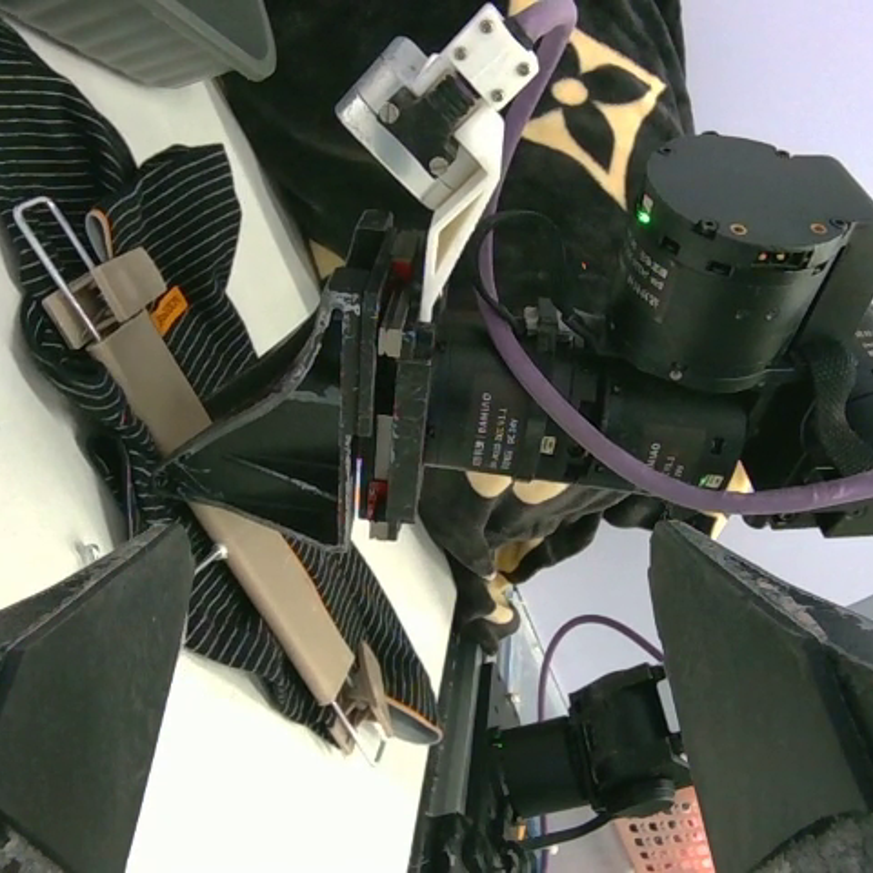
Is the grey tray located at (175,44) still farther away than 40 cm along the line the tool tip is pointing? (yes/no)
No.
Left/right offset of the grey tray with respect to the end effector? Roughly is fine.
Left by 11 cm.
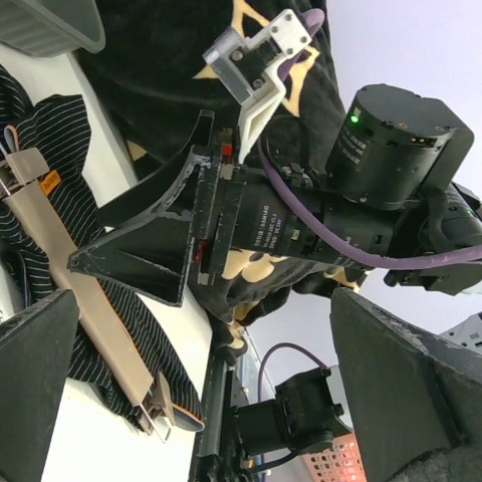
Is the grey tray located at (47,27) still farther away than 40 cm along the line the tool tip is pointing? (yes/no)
No.
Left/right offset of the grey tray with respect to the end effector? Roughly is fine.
Left by 12 cm.
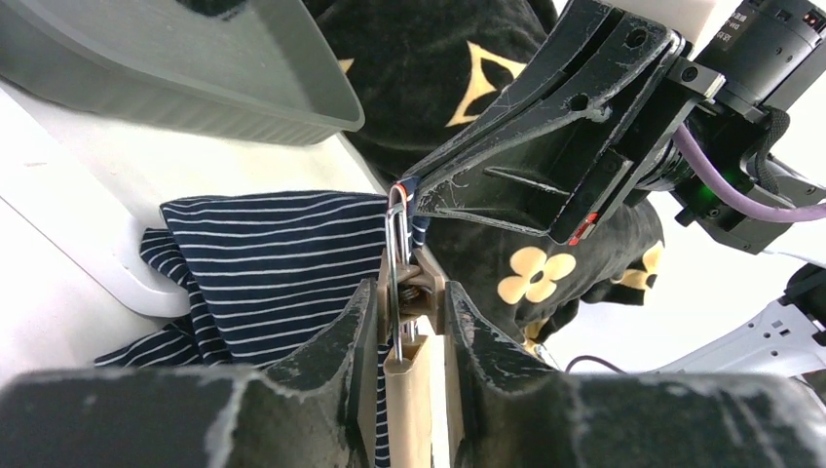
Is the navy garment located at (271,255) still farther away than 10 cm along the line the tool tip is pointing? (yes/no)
No.
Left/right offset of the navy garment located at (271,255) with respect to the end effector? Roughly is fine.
Left by 7 cm.
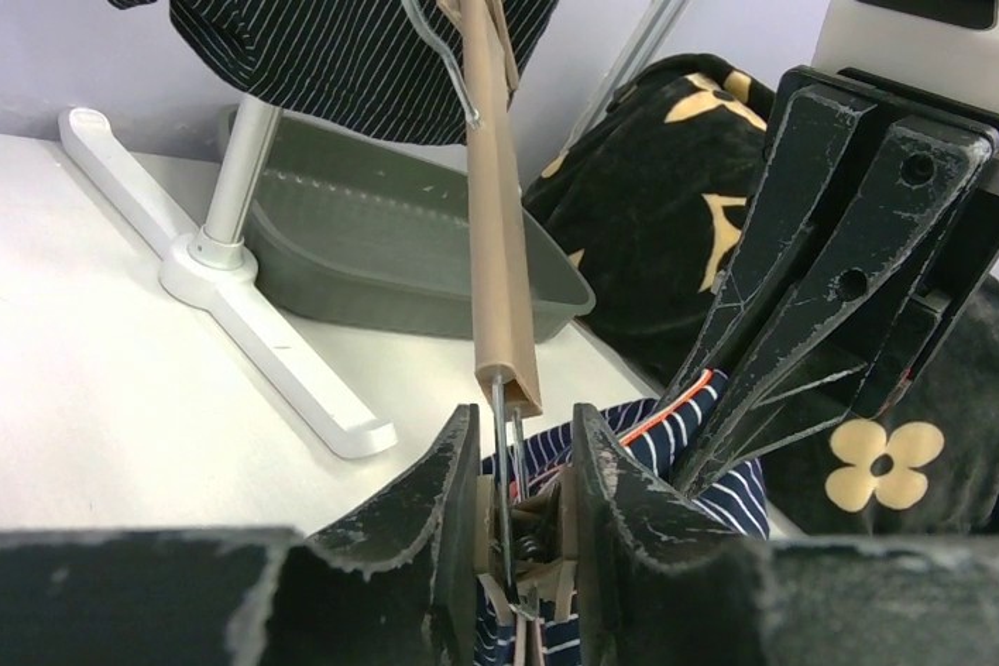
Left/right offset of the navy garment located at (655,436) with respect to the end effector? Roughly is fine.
Right by 4 cm.
